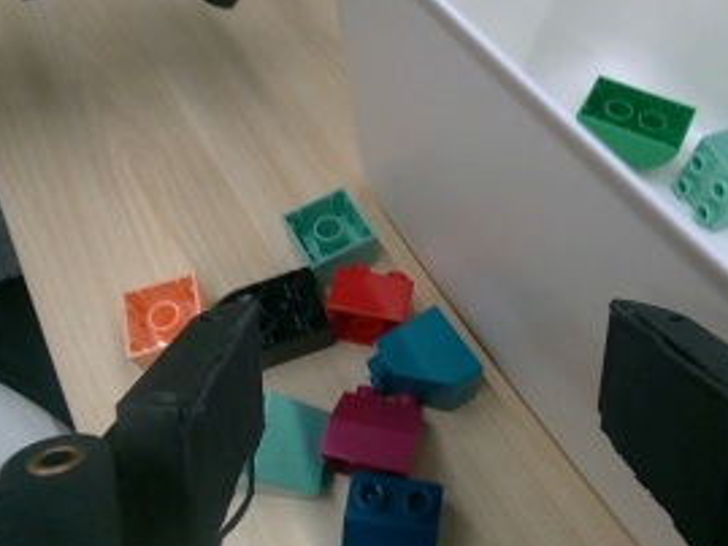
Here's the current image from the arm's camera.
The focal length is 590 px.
Would you mind estimating how wide the magenta brick at (374, 428) is?
1: 2.0 cm
2: 5.5 cm
3: 9.1 cm
4: 3.3 cm
4
Would you mind estimating how wide the teal-blue brick at (426, 355) is?
1: 5.5 cm
2: 3.4 cm
2
Give me the depth of the dark blue brick at (391, 525).
1: 12.4 cm
2: 19.2 cm
2
